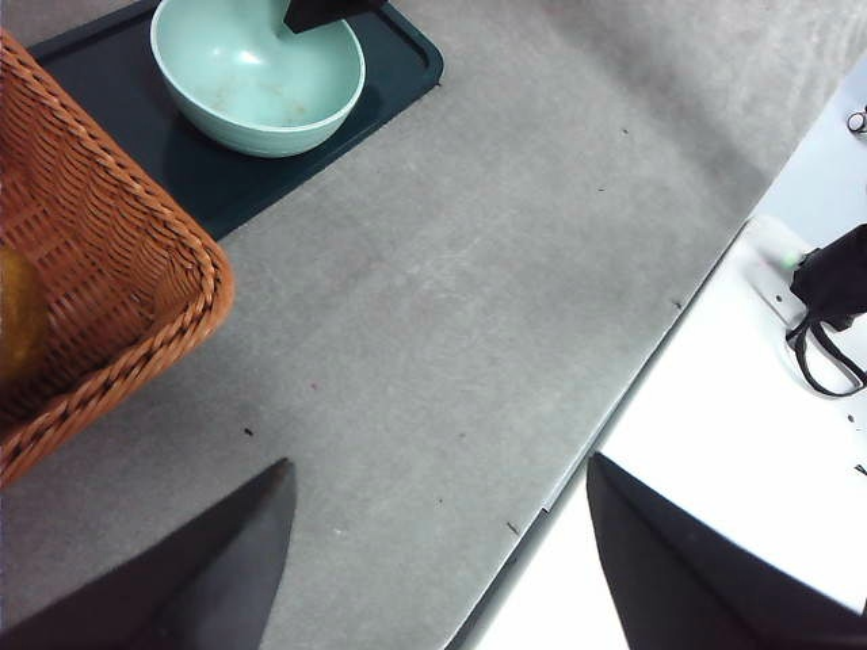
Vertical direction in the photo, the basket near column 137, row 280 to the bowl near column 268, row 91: up.
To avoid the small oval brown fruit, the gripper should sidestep right.
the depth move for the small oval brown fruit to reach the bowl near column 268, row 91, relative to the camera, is farther
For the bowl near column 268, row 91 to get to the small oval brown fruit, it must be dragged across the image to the left.
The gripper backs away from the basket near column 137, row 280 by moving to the right.
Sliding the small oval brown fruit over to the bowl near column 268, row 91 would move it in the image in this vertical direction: up.
